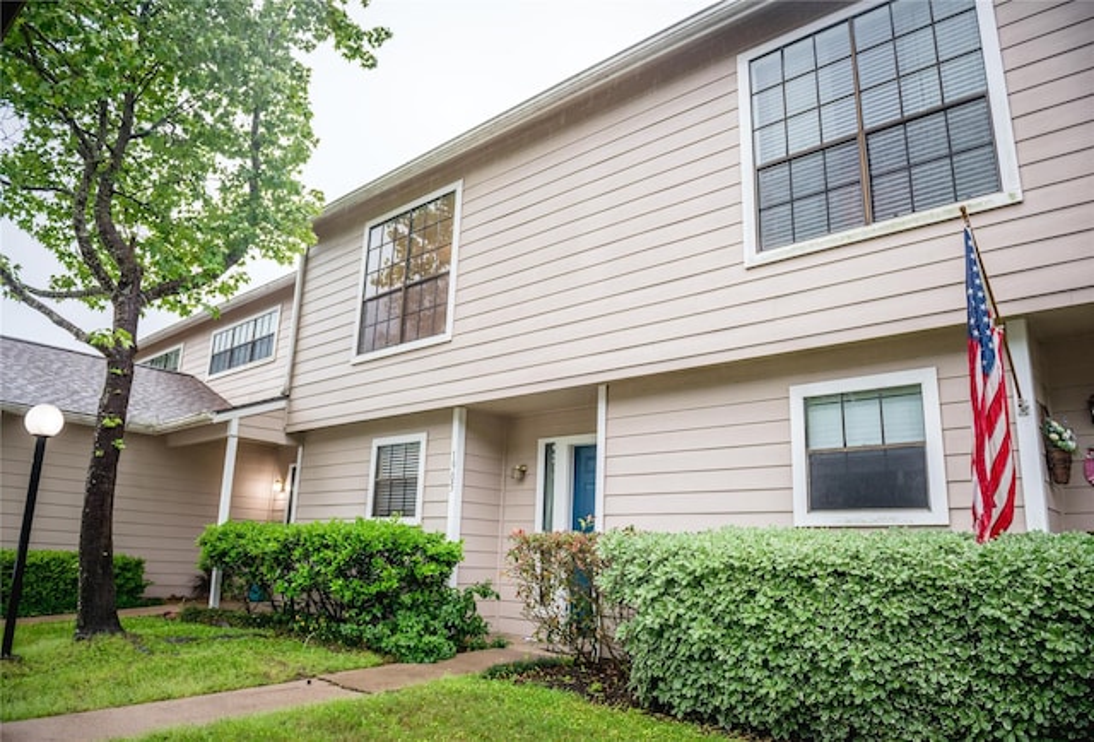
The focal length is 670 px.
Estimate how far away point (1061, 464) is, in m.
4.39
